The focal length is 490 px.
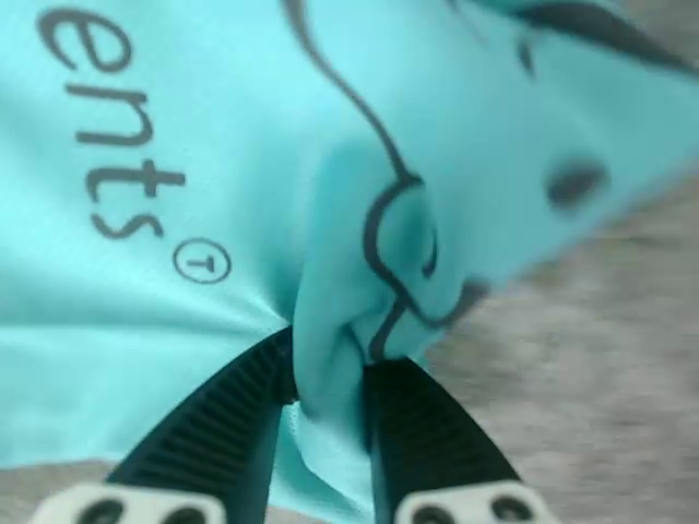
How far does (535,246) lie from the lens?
4.51 inches

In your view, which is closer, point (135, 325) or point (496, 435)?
point (135, 325)

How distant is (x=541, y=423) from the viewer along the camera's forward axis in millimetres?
163

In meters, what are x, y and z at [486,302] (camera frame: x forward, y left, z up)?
(0.129, -0.033, -0.011)

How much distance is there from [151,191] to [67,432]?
9.8 centimetres

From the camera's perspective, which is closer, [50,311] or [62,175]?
[62,175]

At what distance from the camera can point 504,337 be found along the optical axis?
0.140m

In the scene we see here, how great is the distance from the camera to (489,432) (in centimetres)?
16.7

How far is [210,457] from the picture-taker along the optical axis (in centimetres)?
8.5

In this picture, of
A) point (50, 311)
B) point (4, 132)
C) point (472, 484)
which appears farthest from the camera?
point (50, 311)

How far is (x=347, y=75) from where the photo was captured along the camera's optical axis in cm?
9.3

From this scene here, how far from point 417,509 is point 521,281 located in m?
0.067

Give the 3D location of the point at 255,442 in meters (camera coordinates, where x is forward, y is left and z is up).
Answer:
(0.091, 0.019, -0.033)

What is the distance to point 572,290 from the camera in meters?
0.129

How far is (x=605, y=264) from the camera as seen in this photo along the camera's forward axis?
4.86 inches

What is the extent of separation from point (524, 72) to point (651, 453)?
14.8 cm

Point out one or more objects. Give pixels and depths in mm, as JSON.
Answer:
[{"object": "teal shirt", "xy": [220, 164], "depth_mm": 107}]
